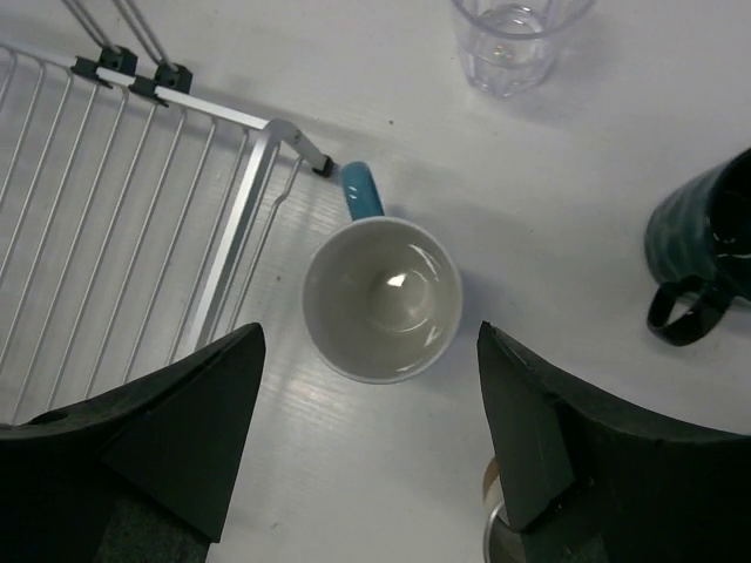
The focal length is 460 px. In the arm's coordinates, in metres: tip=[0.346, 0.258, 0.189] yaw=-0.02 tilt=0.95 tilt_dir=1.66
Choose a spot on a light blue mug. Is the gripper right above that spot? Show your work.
Light blue mug: at (381, 286)
Spot straight below the gripper: (419, 321)
Error right in the image ≈ -0.026 m
Error up in the image ≈ 0.025 m
Image right, in the arm's axes = (cos(yaw), sin(yaw)) = (cos(-0.02), sin(-0.02)) = (1.000, -0.020)
Image up, in the arm's axes = (-sin(yaw), cos(yaw)) = (0.020, 1.000)
Move = error right · image right + error up · image up = -0.026 · (1.000, -0.020) + 0.025 · (0.020, 1.000) = (-0.025, 0.026) m
New position = tip + move = (0.346, 0.258) + (-0.025, 0.026) = (0.321, 0.284) m
Distance to move = √((-0.025)² + 0.026²) = 0.036 m
Lined up (within 0.02 m)? 0.036 ≥ 0.02, so no
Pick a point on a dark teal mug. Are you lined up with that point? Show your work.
Dark teal mug: at (697, 239)
Spot straight below the gripper: (419, 321)
Error right in the image ≈ 0.150 m
Error up in the image ≈ 0.045 m
Image right, in the arm's axes = (cos(yaw), sin(yaw)) = (cos(-0.02), sin(-0.02)) = (1.000, -0.020)
Image up, in the arm's axes = (-sin(yaw), cos(yaw)) = (0.020, 1.000)
Move = error right · image right + error up · image up = 0.150 · (1.000, -0.020) + 0.045 · (0.020, 1.000) = (0.151, 0.042) m
New position = tip + move = (0.346, 0.258) + (0.151, 0.042) = (0.497, 0.300) m
Distance to move = √(0.151² + 0.042²) = 0.157 m
Lined up (within 0.02 m)? 0.157 ≥ 0.02, so no
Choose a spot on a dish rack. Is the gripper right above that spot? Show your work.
Dish rack: at (144, 190)
Spot straight below the gripper: (419, 321)
Error right in the image ≈ -0.214 m
Error up in the image ≈ 0.102 m
Image right, in the arm's axes = (cos(yaw), sin(yaw)) = (cos(-0.02), sin(-0.02)) = (1.000, -0.020)
Image up, in the arm's axes = (-sin(yaw), cos(yaw)) = (0.020, 1.000)
Move = error right · image right + error up · image up = -0.214 · (1.000, -0.020) + 0.102 · (0.020, 1.000) = (-0.212, 0.106) m
New position = tip + move = (0.346, 0.258) + (-0.212, 0.106) = (0.134, 0.364) m
Distance to move = √((-0.212)² + 0.106²) = 0.237 m
Lined up (within 0.02 m)? 0.237 ≥ 0.02, so no
